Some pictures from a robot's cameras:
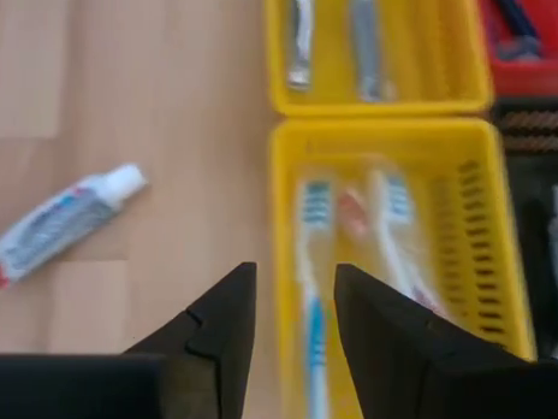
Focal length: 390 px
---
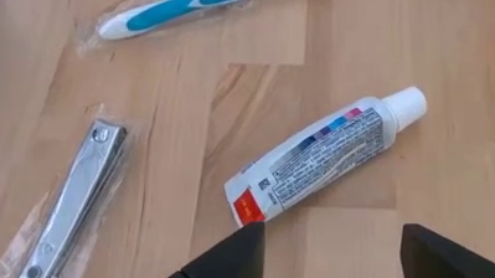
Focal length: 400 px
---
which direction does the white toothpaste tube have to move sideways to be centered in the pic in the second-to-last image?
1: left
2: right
2
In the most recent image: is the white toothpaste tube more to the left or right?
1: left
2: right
2
